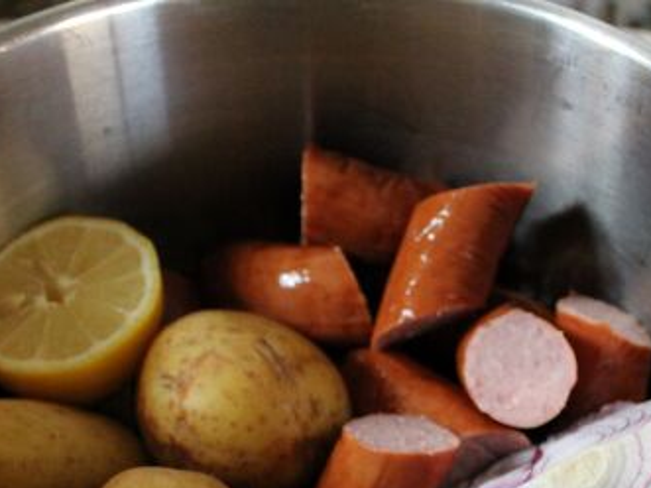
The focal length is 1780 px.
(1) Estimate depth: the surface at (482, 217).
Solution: That's 462 millimeters.
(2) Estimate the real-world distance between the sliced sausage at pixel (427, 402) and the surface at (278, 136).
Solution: Estimated: 88 millimeters.
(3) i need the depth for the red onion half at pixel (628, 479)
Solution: The depth is 421 millimeters.
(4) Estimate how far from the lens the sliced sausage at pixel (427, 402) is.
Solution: Estimated at 457 millimeters.
